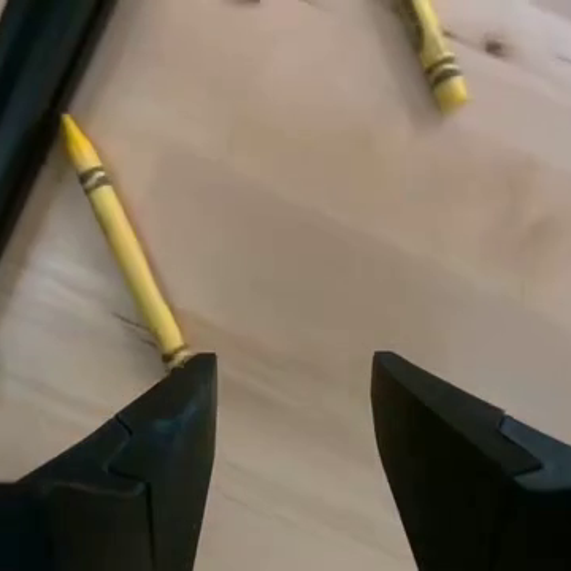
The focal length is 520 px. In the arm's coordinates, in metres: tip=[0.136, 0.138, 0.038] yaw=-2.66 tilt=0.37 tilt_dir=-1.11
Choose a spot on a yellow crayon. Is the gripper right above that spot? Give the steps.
Yellow crayon: pixel (94, 176)
Where the gripper would land: (282, 353)
Error right in the image ≈ -0.058 m
Error up in the image ≈ 0.055 m
Image right, in the arm's axes = (cos(yaw), sin(yaw)) = (cos(-2.66), sin(-2.66)) = (-0.886, -0.463)
Image up, in the arm's axes = (-sin(yaw), cos(yaw)) = (0.463, -0.886)
Move = error right × image right + error up × image up = -0.058 × (-0.886, -0.463) + 0.055 × (0.463, -0.886) = (0.077, -0.022) m
Goal = tip + move = (0.136, 0.138) + (0.077, -0.022) = (0.213, 0.116) m
Distance to move = √(0.077² + (-0.022)²) = 0.080 m
Lined up (within 0.02 m)? 0.080 ≥ 0.02, so no
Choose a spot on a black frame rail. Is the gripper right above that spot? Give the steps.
Black frame rail: pixel (37, 54)
Where the gripper would land: (282, 353)
Error right in the image ≈ -0.074 m
Error up in the image ≈ 0.090 m
Image right, in the arm's axes = (cos(yaw), sin(yaw)) = (cos(-2.66), sin(-2.66)) = (-0.886, -0.463)
Image up, in the arm's axes = (-sin(yaw), cos(yaw)) = (0.463, -0.886)
Move = error right × image right + error up × image up = -0.074 × (-0.886, -0.463) + 0.090 × (0.463, -0.886) = (0.107, -0.045) m
Goal = tip + move = (0.136, 0.138) + (0.107, -0.045) = (0.243, 0.093) m
Distance to move = √(0.107² + (-0.045)²) = 0.116 m
Lined up (within 0.02 m)? 0.116 ≥ 0.02, so no
